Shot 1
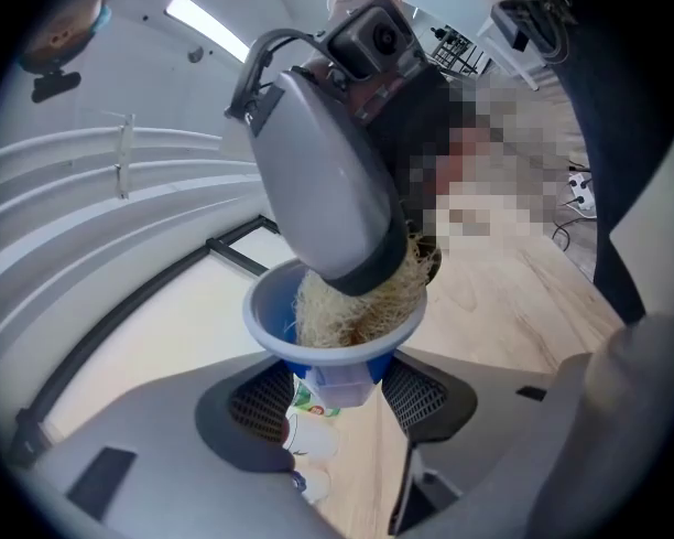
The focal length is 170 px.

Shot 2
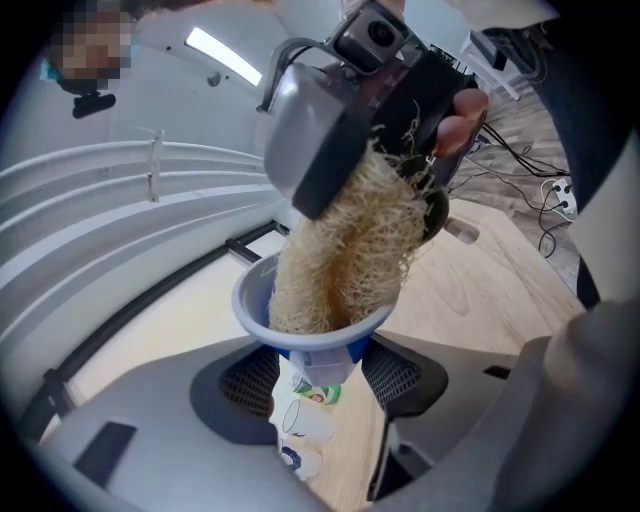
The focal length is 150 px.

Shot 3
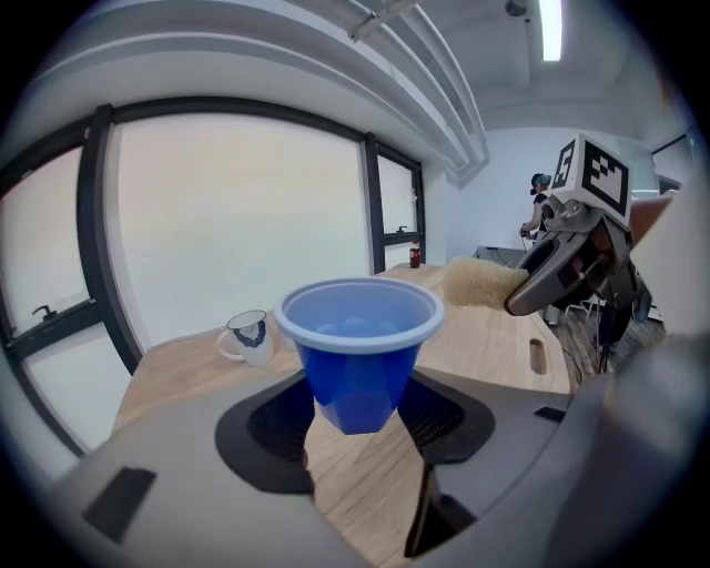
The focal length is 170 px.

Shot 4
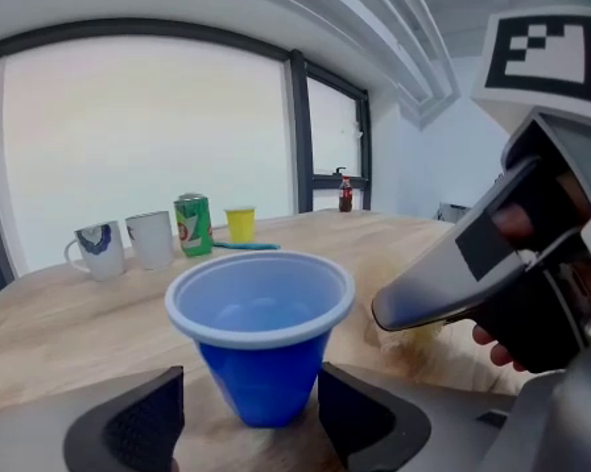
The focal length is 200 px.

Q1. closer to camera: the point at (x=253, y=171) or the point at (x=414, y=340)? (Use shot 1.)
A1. point at (x=414, y=340)

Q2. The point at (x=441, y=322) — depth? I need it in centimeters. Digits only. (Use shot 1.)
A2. 20.8

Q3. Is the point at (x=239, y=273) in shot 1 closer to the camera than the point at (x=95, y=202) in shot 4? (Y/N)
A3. N

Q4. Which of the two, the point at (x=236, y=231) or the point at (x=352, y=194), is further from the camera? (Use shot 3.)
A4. point at (x=352, y=194)

